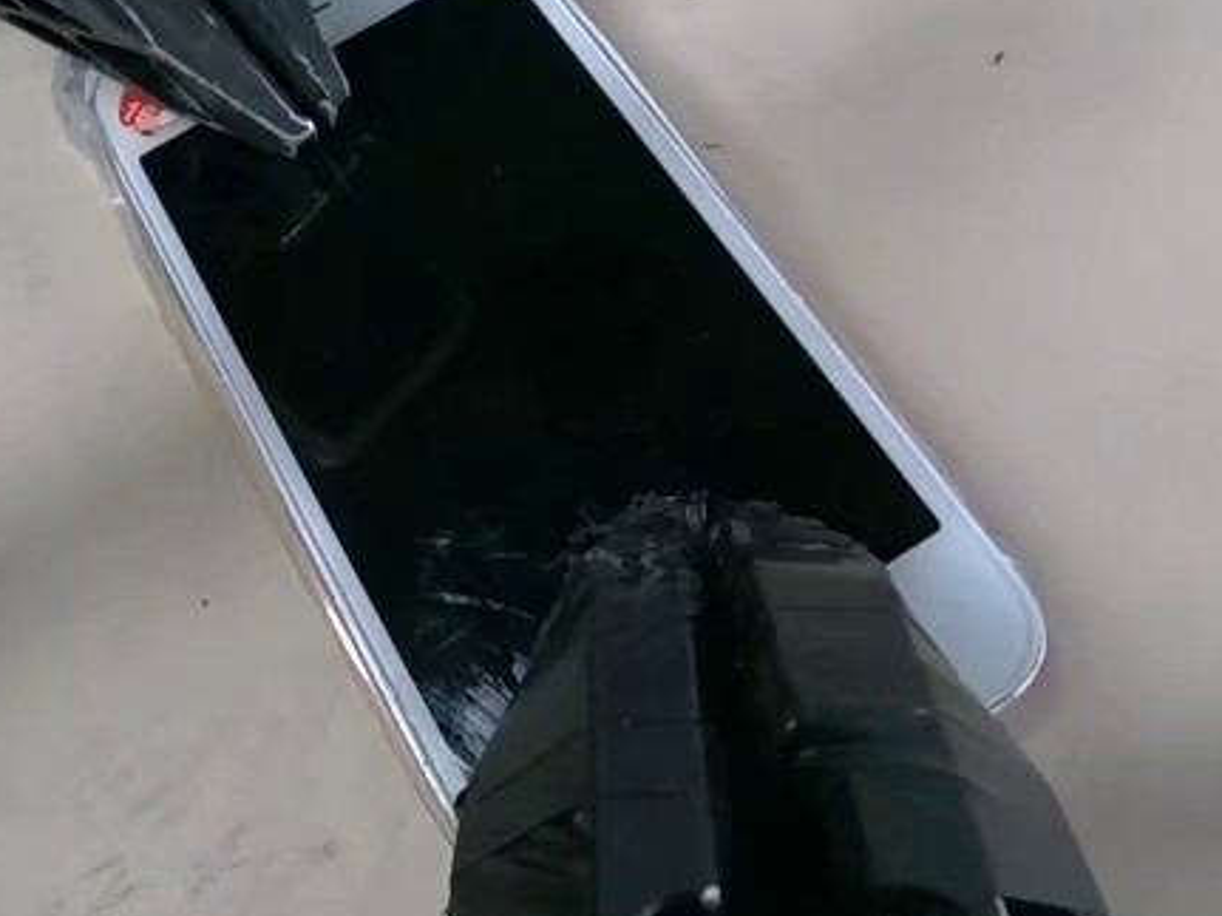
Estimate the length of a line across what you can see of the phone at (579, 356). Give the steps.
Actual span ≈ 6.0 cm
Edge pixels: (291, 534), (759, 246)
Span in the image = sqrt((759 - 291)^2 + (534 - 246)^2) = 550 px
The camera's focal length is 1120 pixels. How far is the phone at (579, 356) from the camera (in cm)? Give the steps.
Distance from the camera = focal length * actual span / span in the image = 1120 * 6.0 / 550 = 12.2 cm
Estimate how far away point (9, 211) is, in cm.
14.4
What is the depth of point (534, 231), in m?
0.13
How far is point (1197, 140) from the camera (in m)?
0.12
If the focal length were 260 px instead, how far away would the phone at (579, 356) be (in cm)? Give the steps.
Distance from the camera = focal length * actual span / span in the image = 260 * 6.0 / 550 = 2.8 cm
